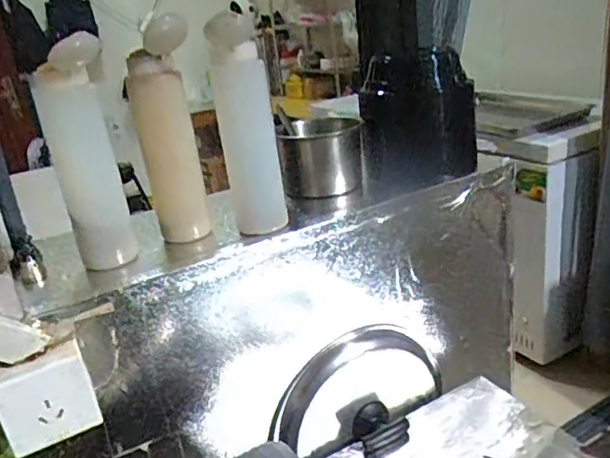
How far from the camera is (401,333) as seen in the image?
787mm

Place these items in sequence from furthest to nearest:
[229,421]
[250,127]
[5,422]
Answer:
[229,421] > [250,127] > [5,422]

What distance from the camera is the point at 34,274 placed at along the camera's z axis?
0.614 m

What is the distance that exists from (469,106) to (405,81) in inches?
4.02

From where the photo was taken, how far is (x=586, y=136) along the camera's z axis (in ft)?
5.218

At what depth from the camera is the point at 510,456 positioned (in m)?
0.703

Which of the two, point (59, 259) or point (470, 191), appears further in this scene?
point (470, 191)

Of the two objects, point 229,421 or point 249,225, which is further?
point 229,421

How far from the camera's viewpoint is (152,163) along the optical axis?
655 mm

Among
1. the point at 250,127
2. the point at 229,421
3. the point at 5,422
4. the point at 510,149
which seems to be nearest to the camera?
the point at 5,422

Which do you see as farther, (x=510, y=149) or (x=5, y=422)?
(x=510, y=149)

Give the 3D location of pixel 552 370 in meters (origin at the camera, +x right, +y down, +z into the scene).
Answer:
(0.852, 0.487, 1.937)

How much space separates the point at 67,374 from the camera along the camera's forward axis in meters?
0.533

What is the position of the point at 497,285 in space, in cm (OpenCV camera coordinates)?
(29.9, 8.7, 87.6)

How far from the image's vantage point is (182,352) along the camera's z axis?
2.084ft

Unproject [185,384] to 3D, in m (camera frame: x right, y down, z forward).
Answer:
(-0.137, 0.179, 0.646)

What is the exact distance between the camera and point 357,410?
0.762m

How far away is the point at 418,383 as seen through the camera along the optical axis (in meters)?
0.802

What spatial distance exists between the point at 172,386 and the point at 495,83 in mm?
1815

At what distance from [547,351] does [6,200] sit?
180.3cm

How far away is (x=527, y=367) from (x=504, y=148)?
0.774 m

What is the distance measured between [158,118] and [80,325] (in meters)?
0.239

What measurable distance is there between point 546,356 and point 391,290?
4.625ft
